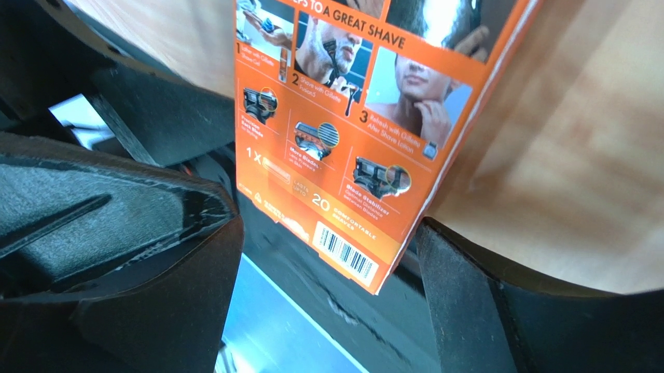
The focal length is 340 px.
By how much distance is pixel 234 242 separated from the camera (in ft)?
0.45

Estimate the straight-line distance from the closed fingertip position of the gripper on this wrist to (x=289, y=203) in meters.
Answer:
0.03

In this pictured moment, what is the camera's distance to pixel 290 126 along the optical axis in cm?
14.1

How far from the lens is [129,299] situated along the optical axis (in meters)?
0.07

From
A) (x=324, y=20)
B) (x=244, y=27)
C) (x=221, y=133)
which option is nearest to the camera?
(x=324, y=20)

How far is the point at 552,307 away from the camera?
2.22 inches

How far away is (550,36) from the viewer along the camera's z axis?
3.61 inches

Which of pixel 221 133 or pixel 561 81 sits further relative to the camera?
pixel 221 133

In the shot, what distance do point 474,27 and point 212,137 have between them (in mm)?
144

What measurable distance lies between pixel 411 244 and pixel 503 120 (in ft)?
0.27

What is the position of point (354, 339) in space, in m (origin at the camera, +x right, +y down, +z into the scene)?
(0.019, 0.114, 0.247)

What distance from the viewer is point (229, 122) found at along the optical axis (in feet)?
0.59

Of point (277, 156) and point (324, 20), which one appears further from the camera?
point (277, 156)

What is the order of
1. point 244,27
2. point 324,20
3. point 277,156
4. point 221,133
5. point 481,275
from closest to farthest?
point 481,275 → point 324,20 → point 244,27 → point 277,156 → point 221,133

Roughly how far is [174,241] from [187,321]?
0.03 m

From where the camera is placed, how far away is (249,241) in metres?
0.30

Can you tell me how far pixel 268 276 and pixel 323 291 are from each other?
0.266 feet

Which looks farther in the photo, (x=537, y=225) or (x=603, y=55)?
(x=537, y=225)

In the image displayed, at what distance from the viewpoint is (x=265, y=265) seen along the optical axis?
304 millimetres

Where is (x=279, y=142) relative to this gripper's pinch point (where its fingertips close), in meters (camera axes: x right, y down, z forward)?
(-0.021, -0.036, 0.001)

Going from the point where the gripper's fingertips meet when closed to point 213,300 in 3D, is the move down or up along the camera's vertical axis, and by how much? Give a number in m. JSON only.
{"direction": "down", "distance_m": 0.022}

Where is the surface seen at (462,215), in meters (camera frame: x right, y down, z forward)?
(0.056, 0.012, 0.139)

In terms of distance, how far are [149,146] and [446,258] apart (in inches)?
6.52

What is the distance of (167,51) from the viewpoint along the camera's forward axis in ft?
0.85

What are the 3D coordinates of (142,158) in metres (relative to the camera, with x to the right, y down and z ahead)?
(-0.106, -0.015, 0.190)

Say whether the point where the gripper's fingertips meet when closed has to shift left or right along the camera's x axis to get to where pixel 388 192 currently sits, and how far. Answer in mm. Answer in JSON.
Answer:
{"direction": "right", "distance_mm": 23}

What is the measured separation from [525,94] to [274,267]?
23.8 centimetres
